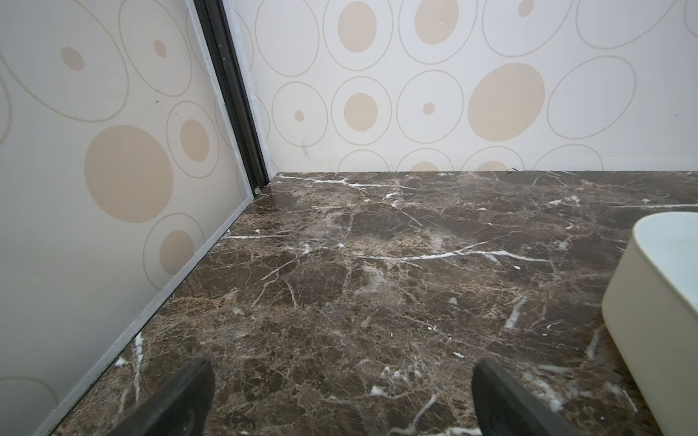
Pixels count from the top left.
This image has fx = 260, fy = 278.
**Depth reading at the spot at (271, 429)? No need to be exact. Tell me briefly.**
17 centimeters or so.

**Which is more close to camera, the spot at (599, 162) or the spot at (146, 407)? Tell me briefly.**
The spot at (146, 407), it seems.

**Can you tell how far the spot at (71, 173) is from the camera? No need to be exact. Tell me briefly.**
Maybe 25 centimeters.

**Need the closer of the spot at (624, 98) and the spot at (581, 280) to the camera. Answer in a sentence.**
The spot at (581, 280) is closest.

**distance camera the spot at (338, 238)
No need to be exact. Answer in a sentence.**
It's 34 centimeters away.

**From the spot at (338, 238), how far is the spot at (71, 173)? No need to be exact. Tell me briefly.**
28 centimeters or so.

